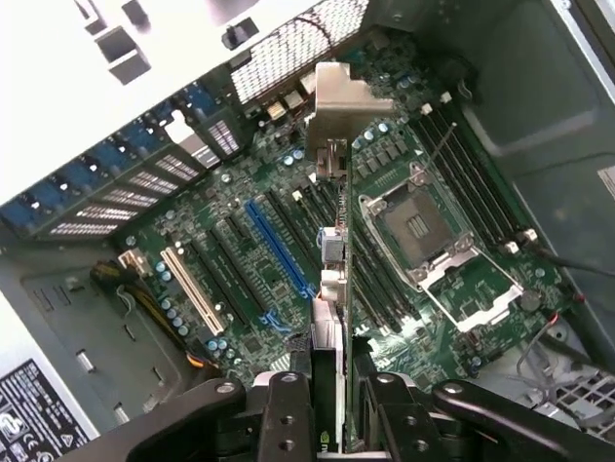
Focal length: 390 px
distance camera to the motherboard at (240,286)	34.0 cm
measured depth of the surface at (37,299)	21.5 cm
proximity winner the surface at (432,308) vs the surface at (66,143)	the surface at (66,143)
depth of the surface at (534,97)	26.9 cm
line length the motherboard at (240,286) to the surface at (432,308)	17.5 cm
